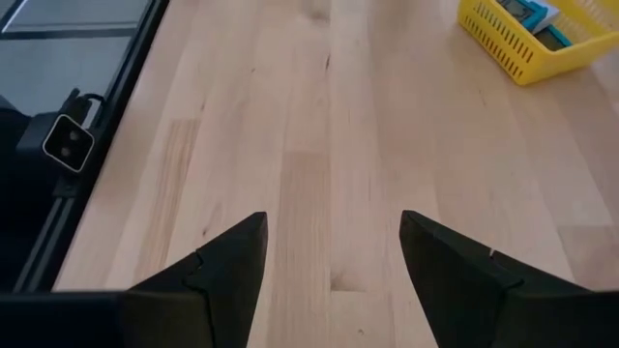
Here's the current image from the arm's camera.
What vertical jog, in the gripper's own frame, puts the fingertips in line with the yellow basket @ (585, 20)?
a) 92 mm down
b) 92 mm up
b
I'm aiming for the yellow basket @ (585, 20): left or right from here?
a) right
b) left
a
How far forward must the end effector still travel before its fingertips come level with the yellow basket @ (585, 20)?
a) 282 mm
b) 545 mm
a
